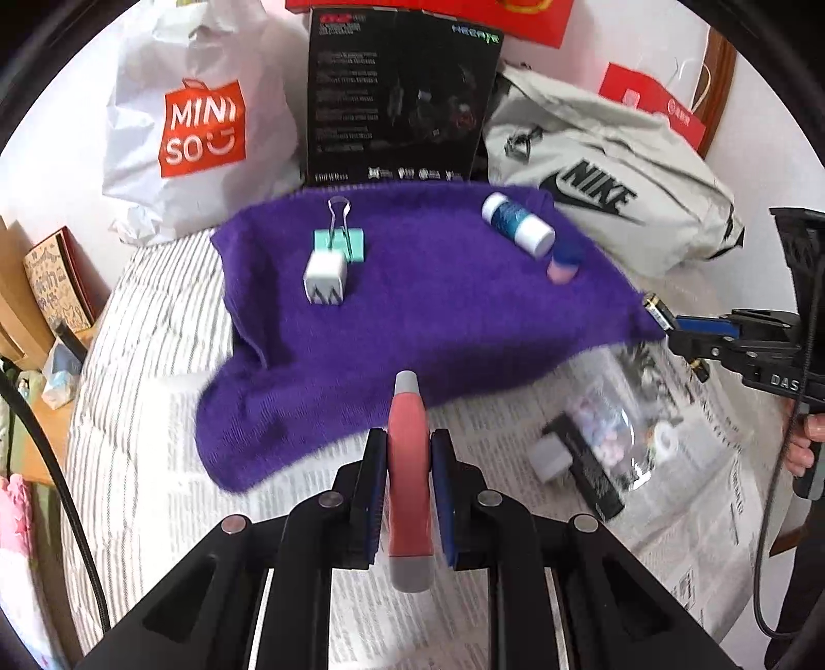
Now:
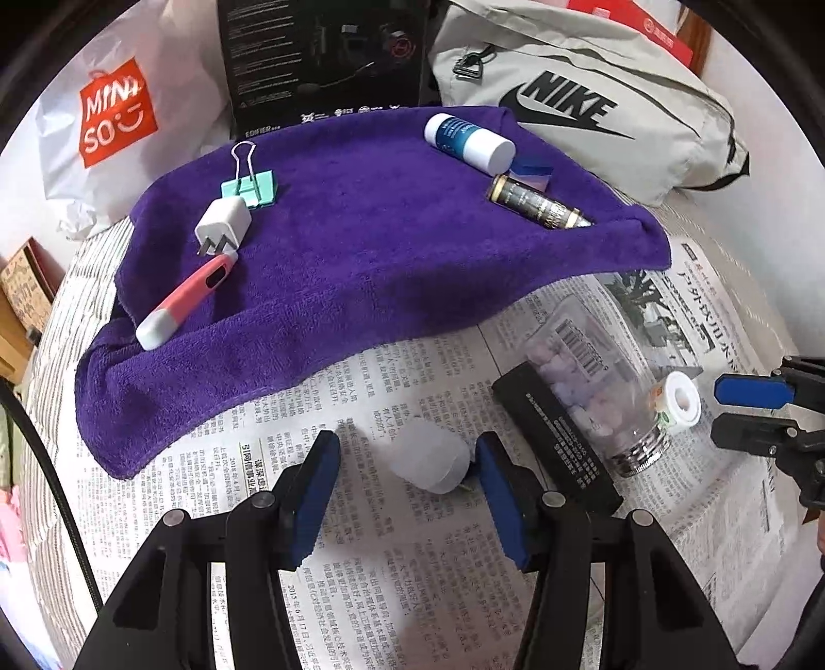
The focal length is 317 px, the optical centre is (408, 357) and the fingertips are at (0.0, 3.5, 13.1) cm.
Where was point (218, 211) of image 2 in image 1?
[325, 264]
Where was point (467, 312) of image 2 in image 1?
[523, 375]
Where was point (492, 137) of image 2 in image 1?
[540, 225]
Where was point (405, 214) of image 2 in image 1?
[474, 285]
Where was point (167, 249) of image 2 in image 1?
[263, 284]
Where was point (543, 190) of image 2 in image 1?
[574, 275]
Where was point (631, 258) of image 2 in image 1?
[635, 333]
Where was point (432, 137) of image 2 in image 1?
[488, 215]
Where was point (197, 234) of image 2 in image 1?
[305, 282]
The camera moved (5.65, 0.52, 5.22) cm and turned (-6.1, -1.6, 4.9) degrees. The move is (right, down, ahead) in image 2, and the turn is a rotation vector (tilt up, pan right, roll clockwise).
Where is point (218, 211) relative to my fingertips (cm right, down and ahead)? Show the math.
Same point in image 1: (325, 264)
Lens distortion: too large to triangulate
Estimated depth: about 15.1 cm
Right of the camera: about -11.4 cm
Down from the camera: about -8.8 cm
Offset = (right, down, depth) - fingertips = (-11.4, -8.8, 15.1) - (0.0, 3.5, 13.1) = (-11.4, -12.3, 2.0) cm
Between the fingers? no
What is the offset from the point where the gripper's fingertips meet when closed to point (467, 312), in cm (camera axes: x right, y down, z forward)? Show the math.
Same point in image 1: (523, 375)
Lens distortion: too large to triangulate
Estimated depth: about 14.5 cm
Right of the camera = (x - centre x) * depth / focal length = (467 - 408) * 14.5 / 317 = 2.7 cm
Down from the camera = (y - centre y) * depth / focal length = (312 - 357) * 14.5 / 317 = -2.1 cm
Offset = (right, down, depth) - fingertips = (2.7, -2.1, 14.5) - (0.0, 3.5, 13.1) = (2.7, -5.6, 1.4) cm
Between the fingers? no
